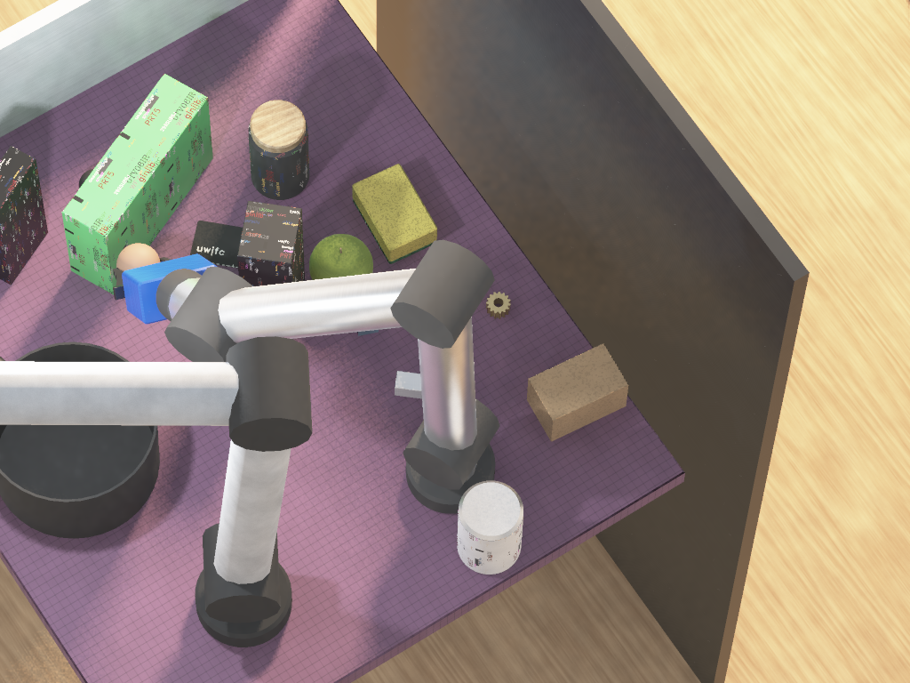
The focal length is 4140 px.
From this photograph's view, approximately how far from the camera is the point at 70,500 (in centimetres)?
467.4

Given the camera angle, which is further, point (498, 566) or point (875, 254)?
point (875, 254)

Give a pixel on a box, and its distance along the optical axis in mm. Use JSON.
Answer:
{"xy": [577, 392], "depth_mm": 4800}

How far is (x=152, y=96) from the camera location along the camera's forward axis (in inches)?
191.08

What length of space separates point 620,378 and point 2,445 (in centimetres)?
72.5

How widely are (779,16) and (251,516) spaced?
1923 mm

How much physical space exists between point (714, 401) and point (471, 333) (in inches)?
22.28

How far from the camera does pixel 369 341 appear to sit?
4892 millimetres

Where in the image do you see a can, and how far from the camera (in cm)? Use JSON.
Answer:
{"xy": [490, 527], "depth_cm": 467.3}

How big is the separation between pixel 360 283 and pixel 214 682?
55.3 centimetres

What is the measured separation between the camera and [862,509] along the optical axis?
5.764 metres

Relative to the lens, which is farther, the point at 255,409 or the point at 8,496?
the point at 8,496

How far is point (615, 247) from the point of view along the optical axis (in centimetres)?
498.2

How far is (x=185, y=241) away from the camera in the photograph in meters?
4.945

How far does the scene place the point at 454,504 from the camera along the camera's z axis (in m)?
4.771

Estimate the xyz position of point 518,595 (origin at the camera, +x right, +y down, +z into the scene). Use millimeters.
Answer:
(88, 350, 5701)

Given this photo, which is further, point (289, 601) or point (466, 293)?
point (289, 601)

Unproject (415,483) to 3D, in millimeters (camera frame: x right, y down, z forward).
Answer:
(-46, 164, 4778)

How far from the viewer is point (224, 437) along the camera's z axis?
4836mm
